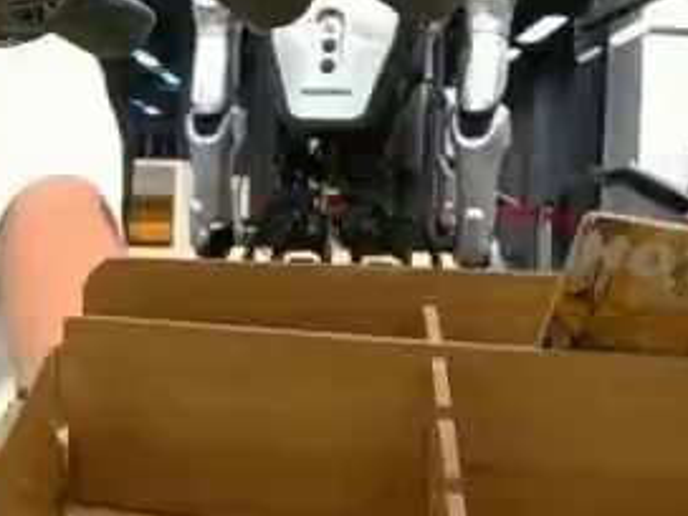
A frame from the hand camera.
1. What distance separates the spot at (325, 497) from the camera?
29 cm.
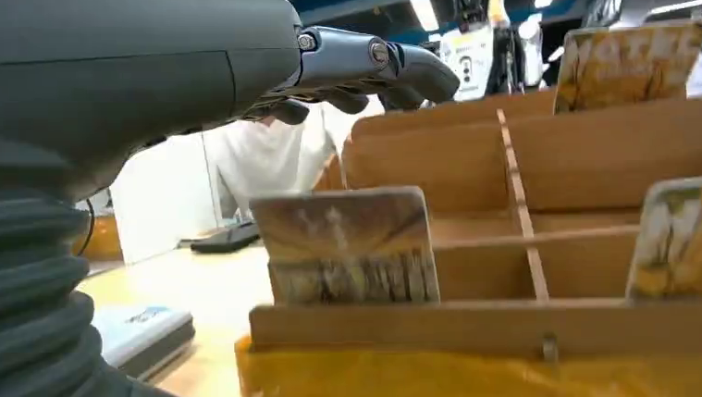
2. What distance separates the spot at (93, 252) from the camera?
60 cm.
